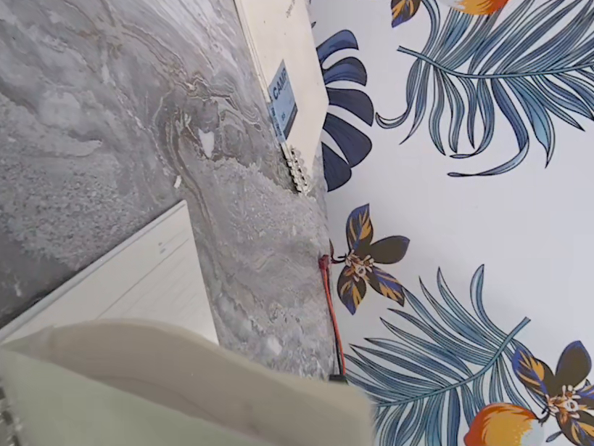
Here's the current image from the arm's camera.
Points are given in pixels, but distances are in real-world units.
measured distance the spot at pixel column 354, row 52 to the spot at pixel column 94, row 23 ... 48.9 centimetres.
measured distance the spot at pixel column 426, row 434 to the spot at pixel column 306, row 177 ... 37.2 centimetres.
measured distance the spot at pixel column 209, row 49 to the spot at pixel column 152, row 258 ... 15.6 centimetres.
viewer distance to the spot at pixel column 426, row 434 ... 65.1 centimetres.
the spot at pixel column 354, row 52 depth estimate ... 66.4 centimetres.
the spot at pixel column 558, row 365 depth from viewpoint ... 59.7 centimetres.
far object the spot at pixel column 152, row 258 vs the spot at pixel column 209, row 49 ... The spot at pixel column 209, row 49.
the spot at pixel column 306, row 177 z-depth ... 49.4 centimetres.
